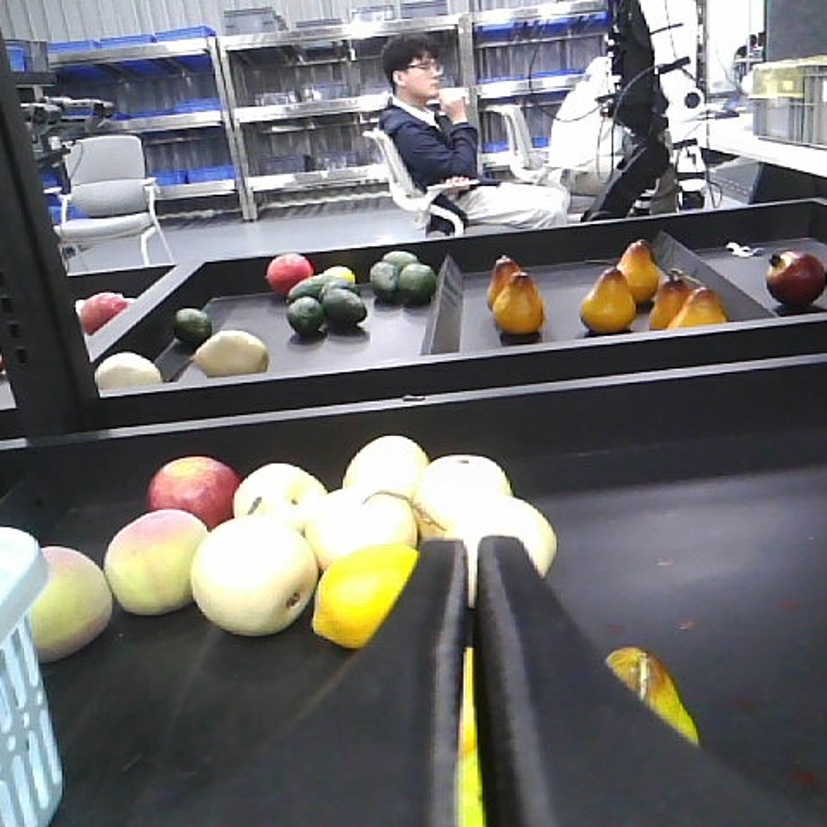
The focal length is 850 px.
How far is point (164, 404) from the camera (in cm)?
91.1
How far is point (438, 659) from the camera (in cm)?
8.4
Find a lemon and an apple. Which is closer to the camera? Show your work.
Lemon: at (359, 586), depth: about 56.2 cm
Apple: at (796, 274), depth: about 116.4 cm
Comparison: 56.2 < 116.4
Closer: lemon
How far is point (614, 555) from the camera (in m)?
0.662
